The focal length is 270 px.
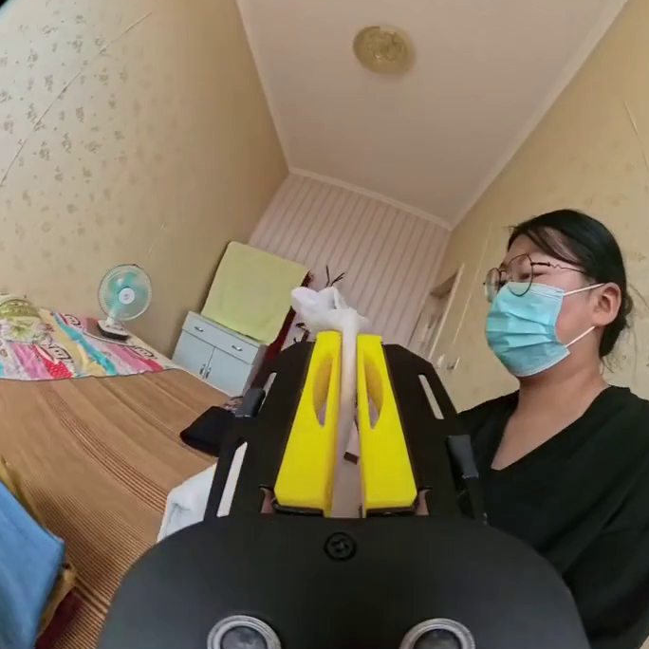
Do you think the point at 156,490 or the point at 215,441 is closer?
the point at 156,490

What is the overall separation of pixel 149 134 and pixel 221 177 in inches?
52.10

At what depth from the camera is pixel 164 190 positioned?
2473 mm

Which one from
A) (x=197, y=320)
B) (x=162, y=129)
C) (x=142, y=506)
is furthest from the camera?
(x=197, y=320)

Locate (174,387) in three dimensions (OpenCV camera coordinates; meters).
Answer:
(-1.128, 0.451, 1.809)

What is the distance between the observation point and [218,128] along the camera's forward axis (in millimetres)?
2666

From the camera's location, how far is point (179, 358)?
3.495 m

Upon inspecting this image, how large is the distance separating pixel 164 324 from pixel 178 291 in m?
0.477

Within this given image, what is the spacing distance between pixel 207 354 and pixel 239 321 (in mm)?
644

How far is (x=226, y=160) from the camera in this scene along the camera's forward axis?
310.4cm

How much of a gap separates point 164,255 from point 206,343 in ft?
4.191

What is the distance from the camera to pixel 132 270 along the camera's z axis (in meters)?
2.110

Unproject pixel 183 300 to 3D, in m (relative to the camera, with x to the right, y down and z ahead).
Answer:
(-2.011, -0.355, 3.569)

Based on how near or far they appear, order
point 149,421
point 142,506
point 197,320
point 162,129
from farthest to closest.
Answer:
point 197,320
point 162,129
point 149,421
point 142,506

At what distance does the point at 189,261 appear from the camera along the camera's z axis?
3384 millimetres

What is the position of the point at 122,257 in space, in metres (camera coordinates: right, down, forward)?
(-2.121, -0.709, 2.347)

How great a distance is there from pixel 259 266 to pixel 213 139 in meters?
1.852

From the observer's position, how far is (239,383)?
11.382 ft

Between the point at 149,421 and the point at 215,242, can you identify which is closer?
the point at 149,421

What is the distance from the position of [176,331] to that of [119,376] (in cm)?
234.3

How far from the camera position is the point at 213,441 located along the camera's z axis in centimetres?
125.8

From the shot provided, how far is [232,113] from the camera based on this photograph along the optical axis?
2.711 meters
